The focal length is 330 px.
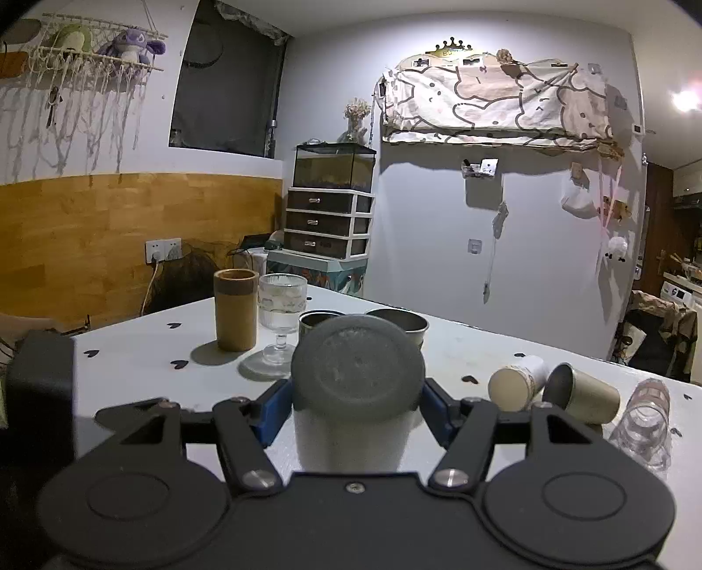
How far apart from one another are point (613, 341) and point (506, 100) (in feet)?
3.359

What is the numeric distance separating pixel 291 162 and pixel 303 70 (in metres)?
0.541

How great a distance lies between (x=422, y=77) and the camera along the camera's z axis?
1.115 metres

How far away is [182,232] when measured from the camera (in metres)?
1.170

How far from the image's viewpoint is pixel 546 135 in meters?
0.930

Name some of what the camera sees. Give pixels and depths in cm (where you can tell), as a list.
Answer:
- grey cup [358,381]: 11.8 cm
- metal cup [581,397]: 32.2 cm
- white cup [518,381]: 36.9 cm
- clear plastic cup [645,418]

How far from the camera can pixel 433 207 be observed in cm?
126.4

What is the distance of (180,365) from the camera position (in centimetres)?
42.0

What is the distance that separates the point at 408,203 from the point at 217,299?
1035 mm

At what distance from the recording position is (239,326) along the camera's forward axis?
48.0 cm

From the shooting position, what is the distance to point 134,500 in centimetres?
4.1

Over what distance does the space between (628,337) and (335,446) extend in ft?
4.564

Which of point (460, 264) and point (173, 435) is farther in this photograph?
point (460, 264)

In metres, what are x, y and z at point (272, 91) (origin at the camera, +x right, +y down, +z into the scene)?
(-0.467, -1.162, 1.457)

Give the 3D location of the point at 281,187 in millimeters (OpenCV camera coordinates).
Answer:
(-405, -619, 1619)

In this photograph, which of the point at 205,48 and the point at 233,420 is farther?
the point at 205,48

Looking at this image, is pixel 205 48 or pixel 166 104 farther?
pixel 205 48

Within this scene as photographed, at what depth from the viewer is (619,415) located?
14.17 inches
